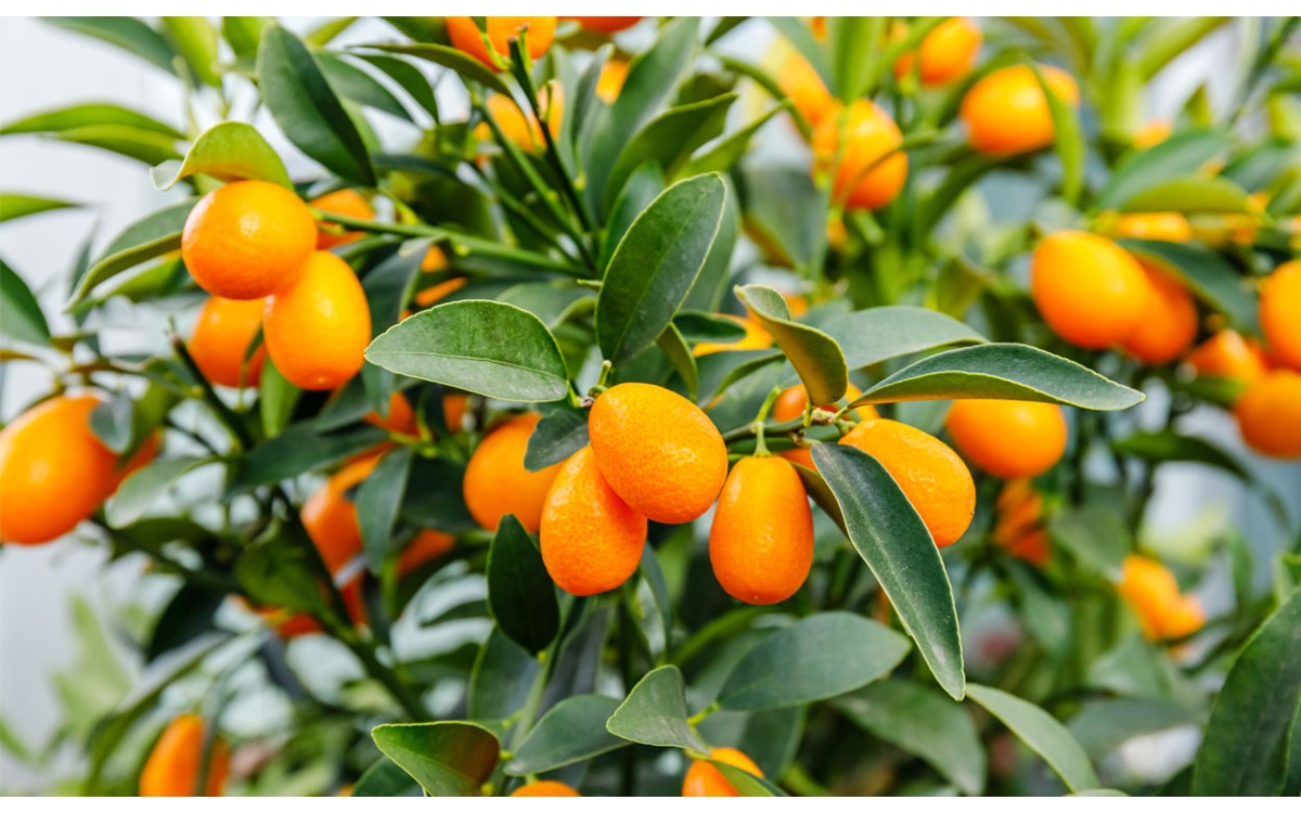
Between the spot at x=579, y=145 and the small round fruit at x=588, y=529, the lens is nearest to the small round fruit at x=588, y=529.
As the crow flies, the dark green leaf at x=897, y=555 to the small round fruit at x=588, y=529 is 75 mm.
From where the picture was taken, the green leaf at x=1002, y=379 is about 300 mm away.
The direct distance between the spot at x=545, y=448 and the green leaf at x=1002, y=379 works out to 117 mm.
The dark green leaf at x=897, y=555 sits 312 mm from the camera.
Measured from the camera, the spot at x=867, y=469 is 320 mm away.
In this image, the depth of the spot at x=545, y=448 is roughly 343 mm.
